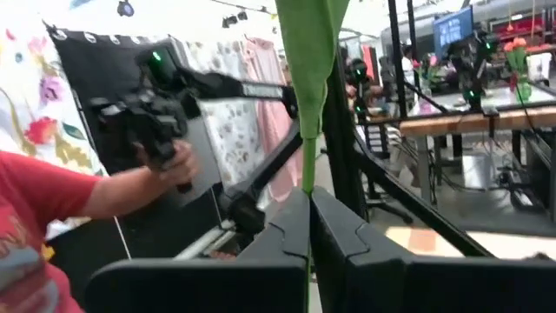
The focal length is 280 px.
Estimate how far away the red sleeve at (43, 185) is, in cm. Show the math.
Actual size: about 10.2 cm
Edges: (36, 214), (50, 164)
Apparent size = sqrt((50 - 36)^2 + (214 - 164)^2) = 52 px
Depth = focal length * actual size / apparent size = 280 * 10.2 / 52 = 54.9 cm
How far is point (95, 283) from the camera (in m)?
0.04
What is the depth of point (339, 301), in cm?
7.1
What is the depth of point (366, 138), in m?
1.84
